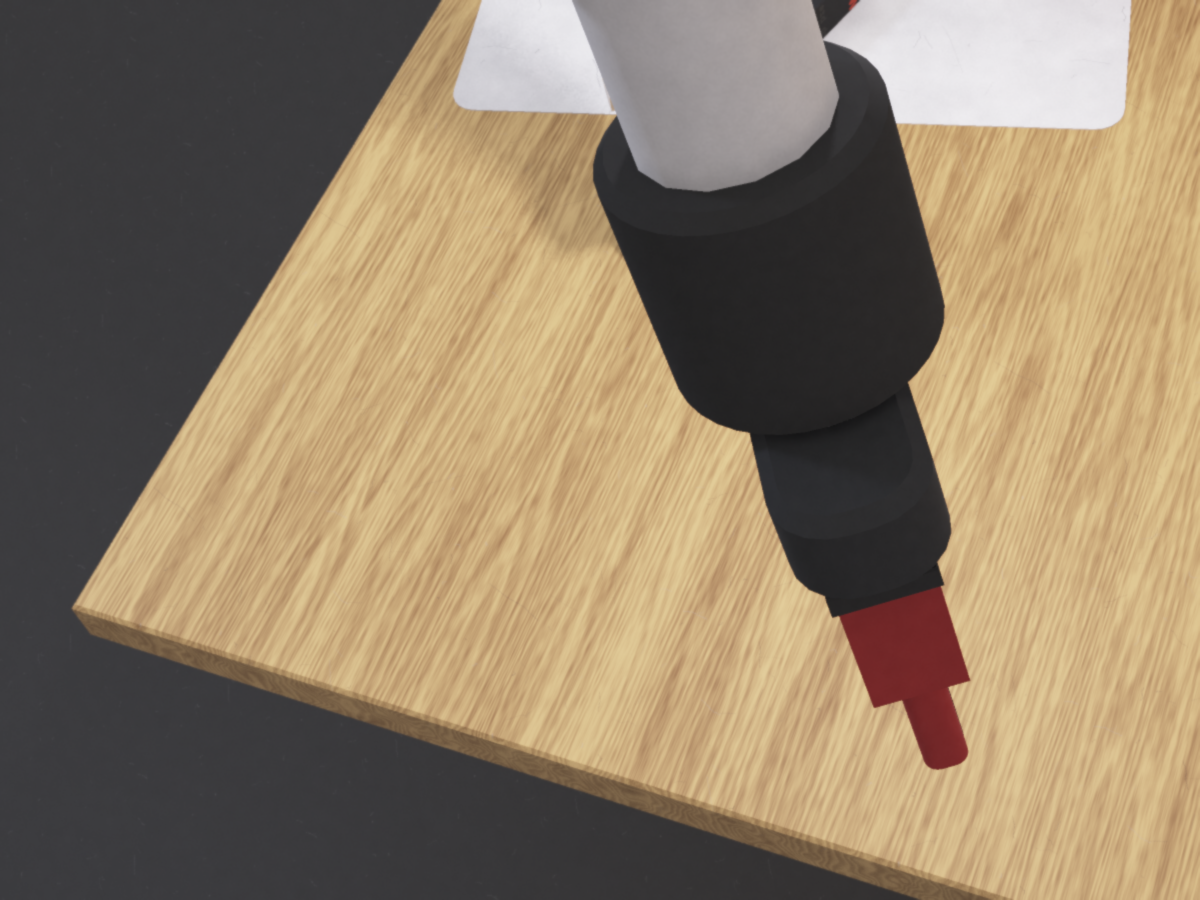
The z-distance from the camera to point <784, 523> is 38 cm.
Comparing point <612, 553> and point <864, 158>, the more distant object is point <612, 553>.
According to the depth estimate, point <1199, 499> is 87 cm from the camera.
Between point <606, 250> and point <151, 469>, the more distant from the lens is point <151, 469>.
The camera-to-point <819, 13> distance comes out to 106 cm.
